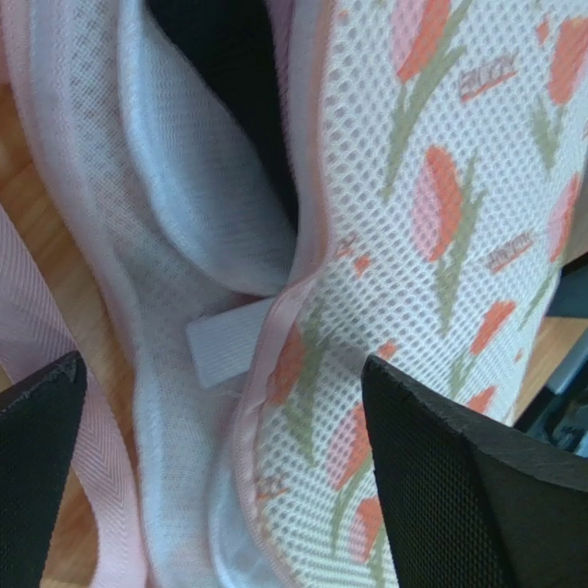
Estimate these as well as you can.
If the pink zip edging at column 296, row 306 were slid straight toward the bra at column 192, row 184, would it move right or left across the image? left
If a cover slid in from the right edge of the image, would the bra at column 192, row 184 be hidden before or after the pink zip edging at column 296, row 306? after
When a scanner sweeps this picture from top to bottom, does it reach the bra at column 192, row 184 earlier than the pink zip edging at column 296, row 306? yes
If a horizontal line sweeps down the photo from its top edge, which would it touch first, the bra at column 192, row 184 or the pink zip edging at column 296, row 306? the bra
